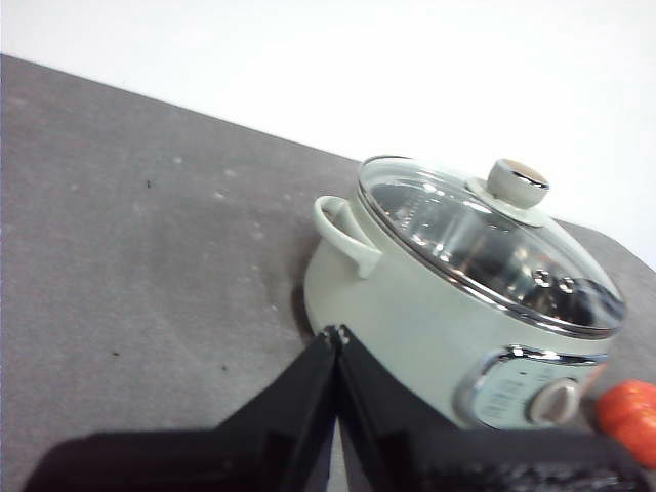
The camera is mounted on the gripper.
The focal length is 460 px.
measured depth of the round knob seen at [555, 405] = 314 millimeters
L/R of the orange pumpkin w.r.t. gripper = Right
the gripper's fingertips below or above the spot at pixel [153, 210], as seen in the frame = Below
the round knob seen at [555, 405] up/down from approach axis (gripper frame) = Down by 138 millimeters
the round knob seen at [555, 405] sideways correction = Right by 147 millimeters
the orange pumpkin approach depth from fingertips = 239 millimeters
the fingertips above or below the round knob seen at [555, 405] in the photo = Above
